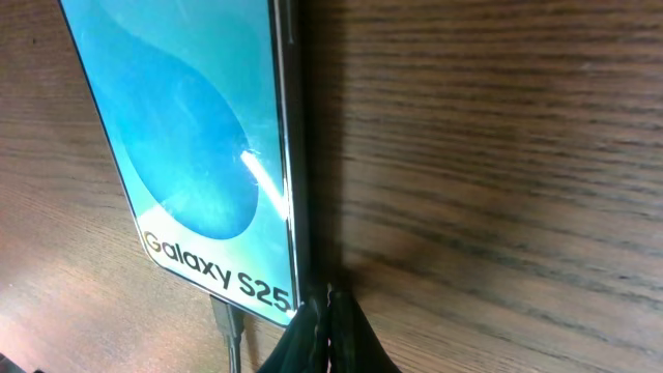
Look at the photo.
closer: the spot at pixel column 22, row 81 or the spot at pixel column 60, row 216: the spot at pixel column 22, row 81
the spot at pixel column 344, row 207 z distance from camera: 0.084 m
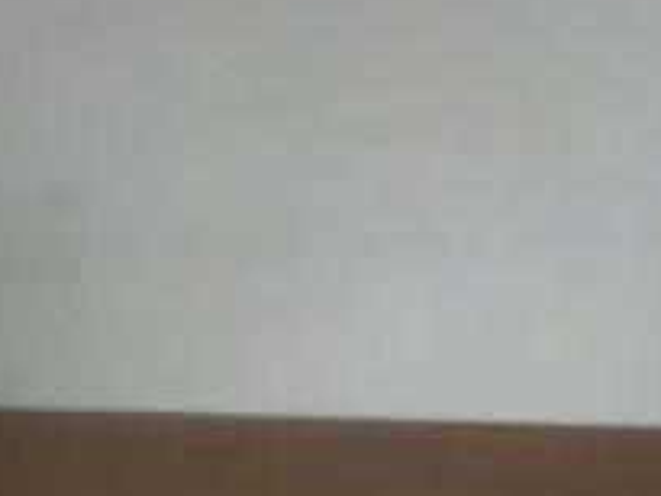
closer: the spot at pixel column 420, row 346 or the spot at pixel column 4, row 326: the spot at pixel column 420, row 346
the spot at pixel column 82, row 378 z distance from camera: 0.825 m
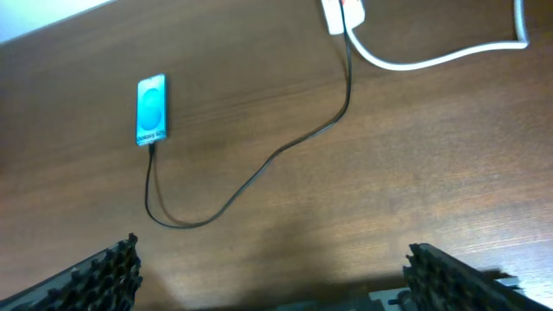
closer: the spot at pixel column 58, row 249 or the spot at pixel column 286, row 193: the spot at pixel column 286, row 193
the spot at pixel column 171, row 42 z distance from camera: 0.617 m
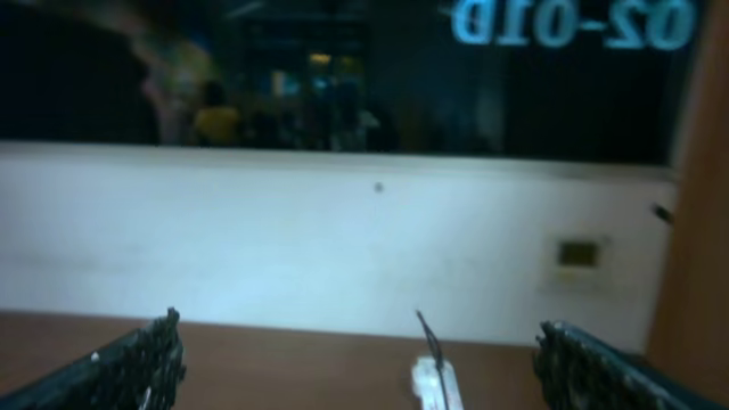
closer: the spot at pixel column 319, row 318 or the spot at pixel column 337, row 75: the spot at pixel column 337, row 75
the spot at pixel column 165, row 173 z distance from camera: 0.766 m
